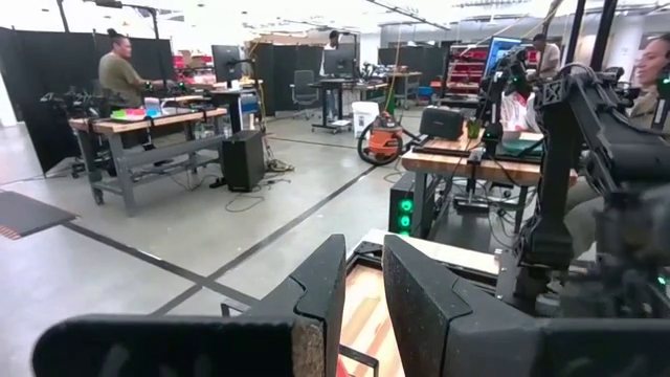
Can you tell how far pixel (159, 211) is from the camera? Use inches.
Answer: 127.8 in
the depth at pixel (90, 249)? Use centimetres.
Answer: 257.4 cm
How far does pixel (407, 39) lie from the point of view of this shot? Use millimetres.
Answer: 5350 mm
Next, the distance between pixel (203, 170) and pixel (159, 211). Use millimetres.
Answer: 1060 mm
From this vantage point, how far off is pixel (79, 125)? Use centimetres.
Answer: 311.1 cm
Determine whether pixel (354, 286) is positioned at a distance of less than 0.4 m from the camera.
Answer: nope
